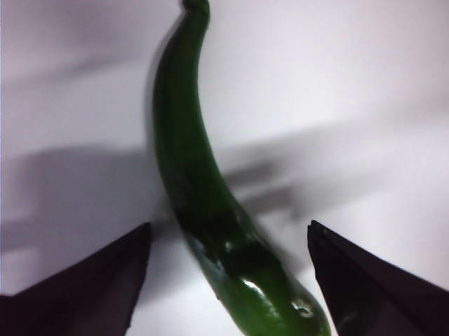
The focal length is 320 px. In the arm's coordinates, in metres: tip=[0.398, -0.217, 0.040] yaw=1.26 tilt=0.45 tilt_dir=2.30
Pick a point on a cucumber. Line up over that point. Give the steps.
Cucumber: at (210, 210)
Where the gripper would land: (229, 232)
Gap right in the picture ≈ -0.010 m
Gap up in the picture ≈ 0.011 m
Picture right, in the arm's axes = (cos(yaw), sin(yaw)) = (cos(1.26), sin(1.26)) = (0.306, 0.952)
Picture up, in the arm's axes = (-sin(yaw), cos(yaw)) = (-0.952, 0.306)
Move = gap right · picture right + gap up · picture up = -0.010 · (0.306, 0.952) + 0.011 · (-0.952, 0.306) = (-0.014, -0.006) m
Target = tip + move = (0.398, -0.217) + (-0.014, -0.006) = (0.384, -0.223) m
Length of the move = √((-0.014)² + (-0.006)²) = 0.015 m
Lined up to begin with (within 0.02 m)? 0.015 < 0.02, so yes
